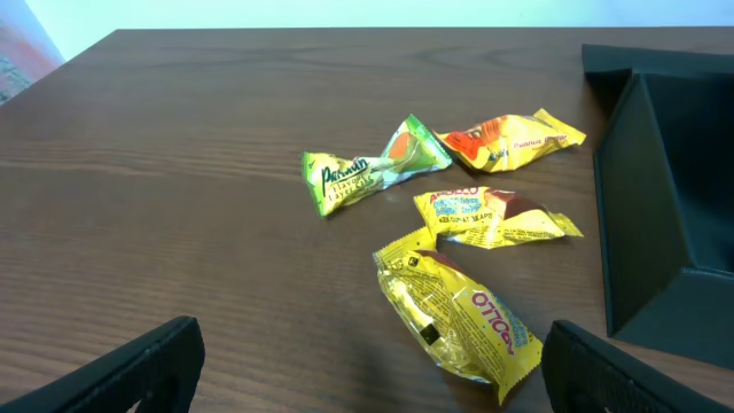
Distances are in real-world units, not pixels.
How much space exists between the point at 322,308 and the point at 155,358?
177 millimetres

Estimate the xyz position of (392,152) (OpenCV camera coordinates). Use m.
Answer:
(0.020, -0.047, 0.315)

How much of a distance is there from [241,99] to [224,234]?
213 millimetres

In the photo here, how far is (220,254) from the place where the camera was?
0.934ft

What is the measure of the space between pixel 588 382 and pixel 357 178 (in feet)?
0.77

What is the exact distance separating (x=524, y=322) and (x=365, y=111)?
0.882 feet

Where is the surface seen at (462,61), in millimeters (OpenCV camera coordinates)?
(119, -187, 476)

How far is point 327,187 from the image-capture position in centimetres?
29.0

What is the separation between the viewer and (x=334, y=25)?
1.955 feet

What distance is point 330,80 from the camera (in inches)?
18.18

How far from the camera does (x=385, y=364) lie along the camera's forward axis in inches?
8.66

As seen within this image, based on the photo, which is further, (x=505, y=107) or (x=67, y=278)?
(x=505, y=107)

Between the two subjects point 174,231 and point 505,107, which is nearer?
point 174,231

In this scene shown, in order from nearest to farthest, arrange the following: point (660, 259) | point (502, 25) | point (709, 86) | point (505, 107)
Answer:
1. point (660, 259)
2. point (709, 86)
3. point (505, 107)
4. point (502, 25)

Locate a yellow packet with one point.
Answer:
(459, 316)

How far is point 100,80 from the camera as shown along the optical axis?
507mm

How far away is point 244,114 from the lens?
421mm

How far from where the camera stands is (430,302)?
21.8 cm
